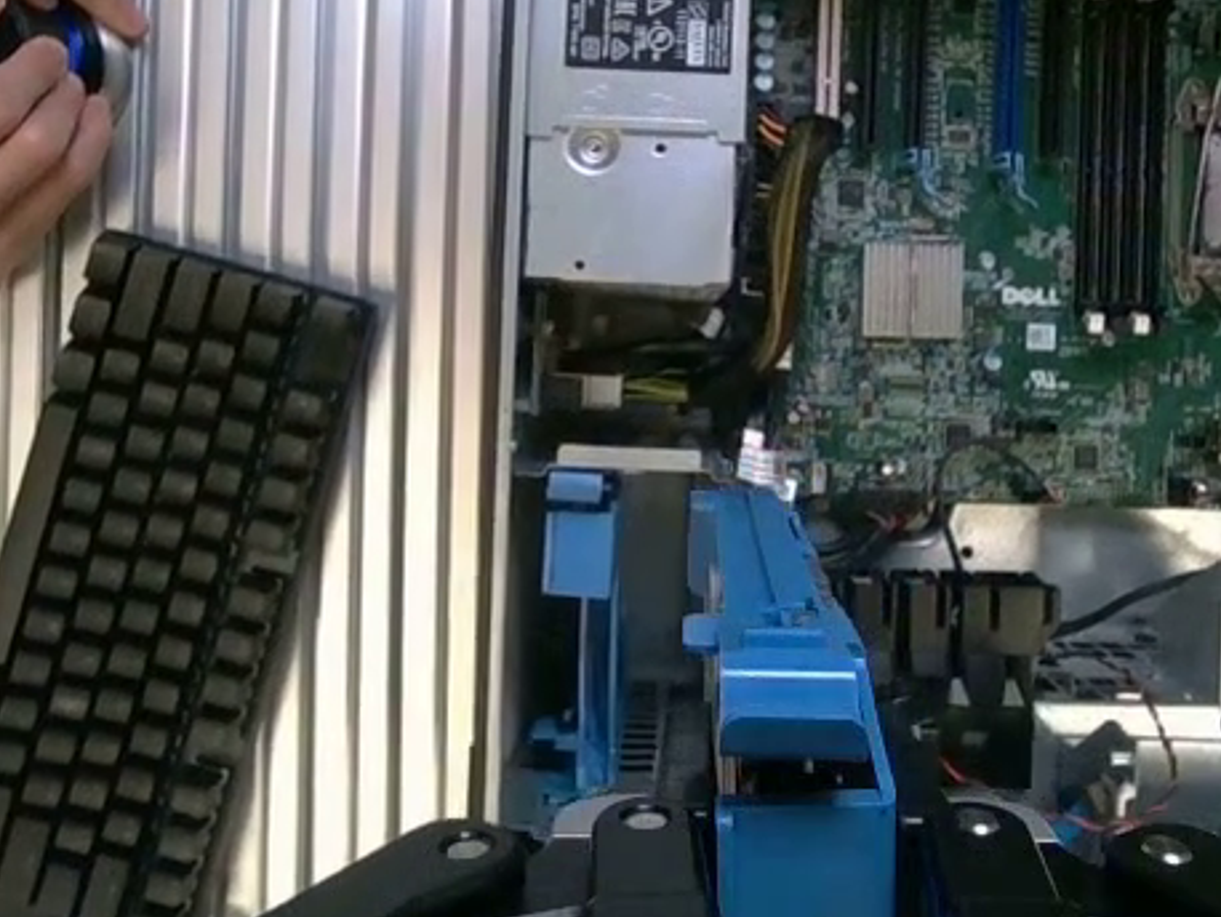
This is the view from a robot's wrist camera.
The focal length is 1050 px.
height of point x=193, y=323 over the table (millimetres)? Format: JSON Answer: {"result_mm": 35}
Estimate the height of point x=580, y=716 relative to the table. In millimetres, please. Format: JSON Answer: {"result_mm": 118}
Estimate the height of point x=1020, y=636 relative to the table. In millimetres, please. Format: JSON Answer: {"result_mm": 80}
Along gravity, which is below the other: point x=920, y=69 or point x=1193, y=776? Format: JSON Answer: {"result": "point x=920, y=69"}
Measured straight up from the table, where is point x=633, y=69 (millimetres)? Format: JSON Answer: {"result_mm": 164}
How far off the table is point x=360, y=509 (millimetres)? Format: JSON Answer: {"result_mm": 0}
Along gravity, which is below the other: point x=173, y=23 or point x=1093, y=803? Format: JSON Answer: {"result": "point x=173, y=23"}
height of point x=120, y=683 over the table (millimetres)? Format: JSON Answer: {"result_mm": 35}
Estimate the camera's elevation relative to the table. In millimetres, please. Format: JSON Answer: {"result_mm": 482}
